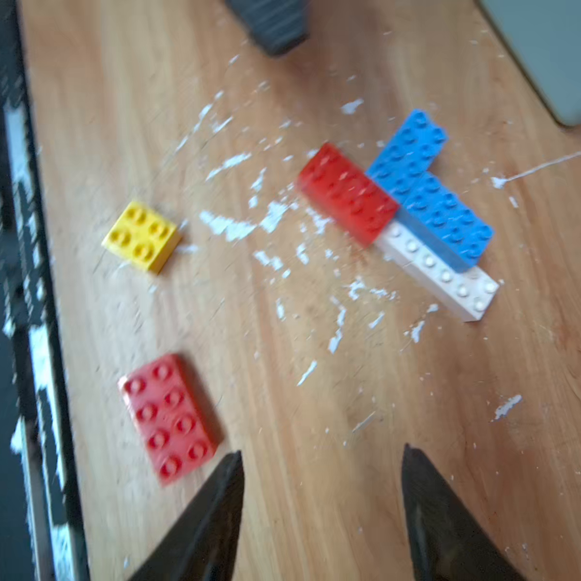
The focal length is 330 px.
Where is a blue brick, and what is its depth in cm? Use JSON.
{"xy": [435, 214], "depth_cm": 23.0}
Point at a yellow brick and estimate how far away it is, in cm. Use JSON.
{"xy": [144, 236], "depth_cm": 20.5}
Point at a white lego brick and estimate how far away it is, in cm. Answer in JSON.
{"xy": [464, 291], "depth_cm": 24.4}
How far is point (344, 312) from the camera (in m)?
0.243
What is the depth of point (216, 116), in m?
0.248
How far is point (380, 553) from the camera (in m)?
0.221
